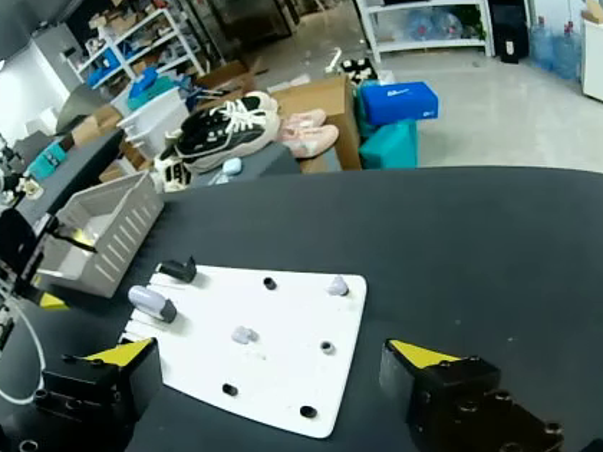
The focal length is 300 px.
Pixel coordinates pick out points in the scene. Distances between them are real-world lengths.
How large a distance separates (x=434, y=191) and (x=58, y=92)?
18.179 feet

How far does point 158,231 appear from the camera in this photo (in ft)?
1.61

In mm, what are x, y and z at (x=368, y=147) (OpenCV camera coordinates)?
(277, -322, 1193)

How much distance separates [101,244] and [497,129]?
1.94 meters

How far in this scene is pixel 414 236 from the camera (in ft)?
1.03

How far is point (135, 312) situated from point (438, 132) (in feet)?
5.81

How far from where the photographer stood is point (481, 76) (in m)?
1.93

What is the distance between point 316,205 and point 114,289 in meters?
0.35

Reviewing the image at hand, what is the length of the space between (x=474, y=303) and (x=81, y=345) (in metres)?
0.54

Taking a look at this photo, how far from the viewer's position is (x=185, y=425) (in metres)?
0.24

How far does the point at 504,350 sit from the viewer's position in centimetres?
20.0

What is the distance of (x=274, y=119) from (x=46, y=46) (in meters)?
5.17

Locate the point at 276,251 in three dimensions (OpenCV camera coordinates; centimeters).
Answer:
(-3.0, 3.1, 36.6)

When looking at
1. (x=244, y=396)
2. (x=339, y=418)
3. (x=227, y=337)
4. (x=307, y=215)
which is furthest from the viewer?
(x=307, y=215)

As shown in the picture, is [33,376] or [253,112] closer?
[33,376]

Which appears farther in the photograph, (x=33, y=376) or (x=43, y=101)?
(x=43, y=101)

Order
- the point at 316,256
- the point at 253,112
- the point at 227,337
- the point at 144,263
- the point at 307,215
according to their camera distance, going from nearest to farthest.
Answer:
the point at 227,337 → the point at 316,256 → the point at 307,215 → the point at 144,263 → the point at 253,112

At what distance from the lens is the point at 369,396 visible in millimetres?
220

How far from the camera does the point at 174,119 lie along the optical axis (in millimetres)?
1719

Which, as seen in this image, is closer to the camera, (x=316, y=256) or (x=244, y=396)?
(x=244, y=396)

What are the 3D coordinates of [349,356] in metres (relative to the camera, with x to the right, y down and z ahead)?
(0.044, 0.113, 0.244)

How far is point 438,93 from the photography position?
6.292ft

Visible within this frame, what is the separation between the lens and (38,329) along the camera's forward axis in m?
0.43
